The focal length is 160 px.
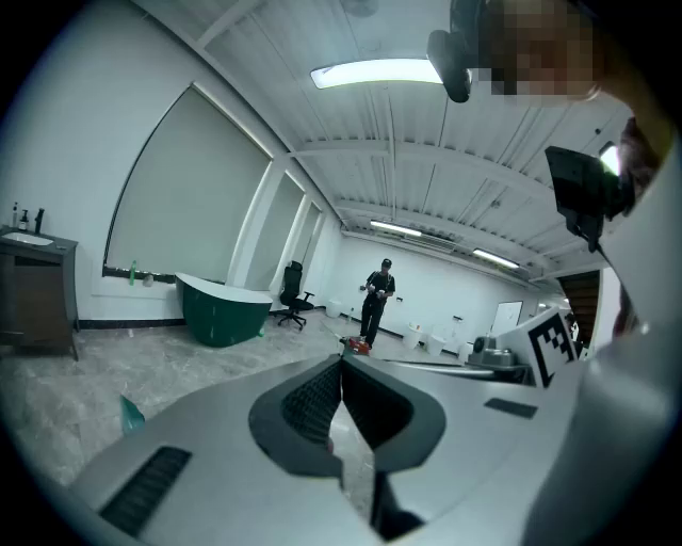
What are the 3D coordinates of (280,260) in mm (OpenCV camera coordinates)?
(-1113, -301, 3033)

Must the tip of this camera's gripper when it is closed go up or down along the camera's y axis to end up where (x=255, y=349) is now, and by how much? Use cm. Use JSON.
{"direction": "down", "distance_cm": 81.5}

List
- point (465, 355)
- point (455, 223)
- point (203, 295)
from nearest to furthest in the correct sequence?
point (203, 295) < point (455, 223) < point (465, 355)

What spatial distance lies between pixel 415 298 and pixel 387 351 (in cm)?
175.1

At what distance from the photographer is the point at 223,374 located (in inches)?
43.58

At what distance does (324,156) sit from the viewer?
2.262 m

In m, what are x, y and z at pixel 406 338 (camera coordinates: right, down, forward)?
(1.659, 1.516, 3.614)

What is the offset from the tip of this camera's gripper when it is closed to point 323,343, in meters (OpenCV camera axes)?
(-0.246, 1.043, 2.387)

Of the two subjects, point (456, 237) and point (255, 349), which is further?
point (456, 237)

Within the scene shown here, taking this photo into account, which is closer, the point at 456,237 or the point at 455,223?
the point at 455,223

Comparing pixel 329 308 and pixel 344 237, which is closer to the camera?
pixel 329 308

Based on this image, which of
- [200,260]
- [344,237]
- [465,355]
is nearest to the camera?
[200,260]

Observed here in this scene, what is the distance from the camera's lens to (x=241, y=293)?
6.683 feet

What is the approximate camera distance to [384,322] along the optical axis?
419.3cm

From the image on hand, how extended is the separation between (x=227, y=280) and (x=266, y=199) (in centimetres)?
134.4

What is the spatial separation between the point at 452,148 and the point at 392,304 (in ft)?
11.804

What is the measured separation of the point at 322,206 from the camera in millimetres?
3555

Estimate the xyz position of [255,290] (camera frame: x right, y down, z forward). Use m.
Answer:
(-1.428, 0.248, 2.606)

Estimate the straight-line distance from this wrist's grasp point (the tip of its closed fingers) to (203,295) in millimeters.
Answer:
1555

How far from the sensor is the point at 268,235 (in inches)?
100.87

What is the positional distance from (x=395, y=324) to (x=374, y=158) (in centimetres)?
378.6

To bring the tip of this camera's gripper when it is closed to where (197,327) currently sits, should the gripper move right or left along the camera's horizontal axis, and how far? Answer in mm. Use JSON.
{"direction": "left", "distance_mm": 1377}

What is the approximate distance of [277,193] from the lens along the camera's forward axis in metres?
2.432

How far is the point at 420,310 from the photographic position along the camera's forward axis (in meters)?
3.910

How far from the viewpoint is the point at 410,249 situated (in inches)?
157.03

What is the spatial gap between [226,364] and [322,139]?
3.021 meters

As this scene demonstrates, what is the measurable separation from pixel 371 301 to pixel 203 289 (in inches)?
96.66
